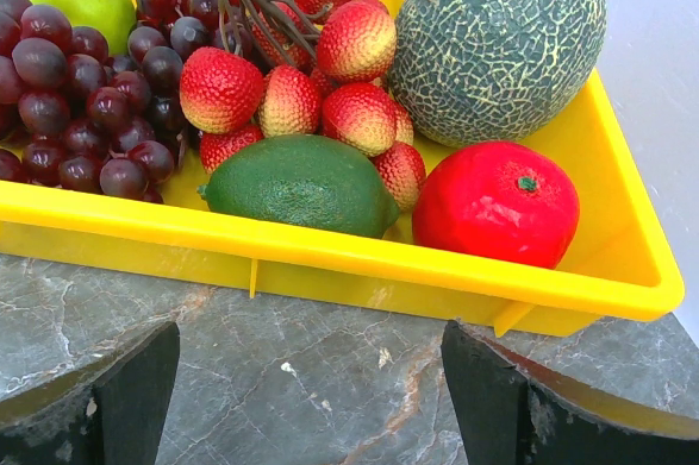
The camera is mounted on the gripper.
If I draw an arrow from the gripper to the melon, does it point right or left? Right.
In 'from the camera, the melon is on the ___ of the green fruit at (300, 180)', which option is correct, right or left? Right.
For the shortest reach from an image edge to the yellow tray at (618, 271), should the arm enter from the left or right edge? Right.
